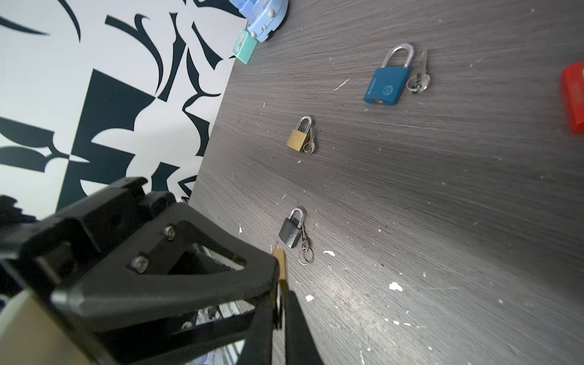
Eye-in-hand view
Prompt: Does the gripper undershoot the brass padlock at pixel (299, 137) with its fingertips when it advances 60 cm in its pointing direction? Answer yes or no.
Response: No

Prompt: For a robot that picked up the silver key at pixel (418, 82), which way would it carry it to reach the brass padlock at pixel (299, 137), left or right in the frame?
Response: Left

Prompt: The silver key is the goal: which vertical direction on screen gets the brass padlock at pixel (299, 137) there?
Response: Up

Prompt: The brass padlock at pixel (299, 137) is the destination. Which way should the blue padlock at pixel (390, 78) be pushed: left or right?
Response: Left

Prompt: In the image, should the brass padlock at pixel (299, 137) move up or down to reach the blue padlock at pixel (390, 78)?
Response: Up

